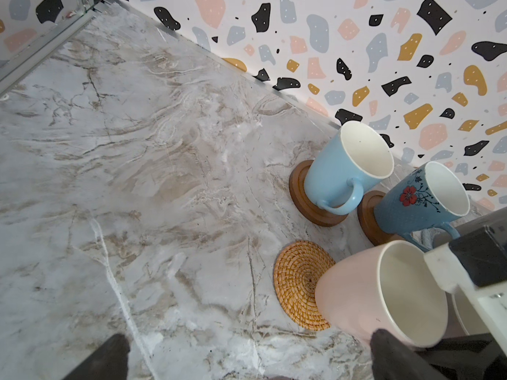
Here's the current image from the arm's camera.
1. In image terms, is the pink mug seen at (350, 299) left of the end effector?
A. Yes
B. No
B
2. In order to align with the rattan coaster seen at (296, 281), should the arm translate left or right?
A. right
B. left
A
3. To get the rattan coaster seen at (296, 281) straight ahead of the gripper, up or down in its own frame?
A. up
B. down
B
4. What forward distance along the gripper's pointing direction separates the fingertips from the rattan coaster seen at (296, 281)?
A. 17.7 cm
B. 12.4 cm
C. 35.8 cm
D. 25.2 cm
A
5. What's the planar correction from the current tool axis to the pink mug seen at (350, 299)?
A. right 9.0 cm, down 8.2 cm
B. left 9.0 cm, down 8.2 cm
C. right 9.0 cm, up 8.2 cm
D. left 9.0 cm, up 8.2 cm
A
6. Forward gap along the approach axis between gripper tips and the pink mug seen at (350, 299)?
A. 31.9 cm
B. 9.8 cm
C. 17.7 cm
B
